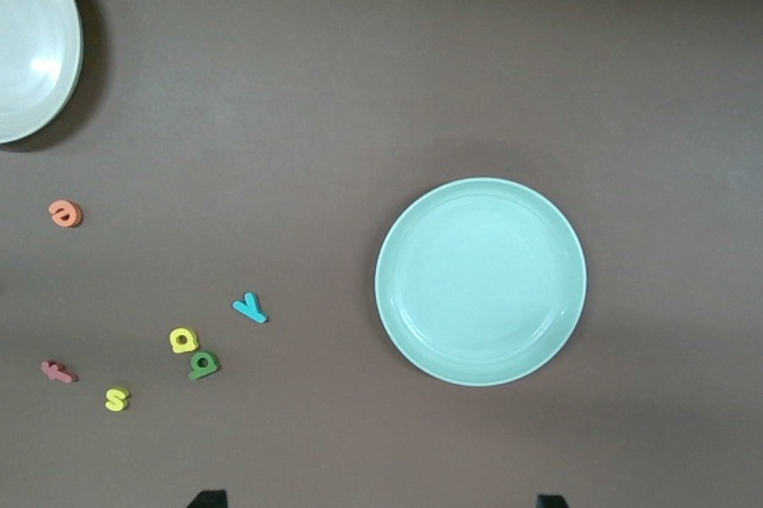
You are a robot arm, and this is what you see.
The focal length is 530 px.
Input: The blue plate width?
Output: 19.8 cm
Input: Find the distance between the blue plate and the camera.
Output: 50.9 cm
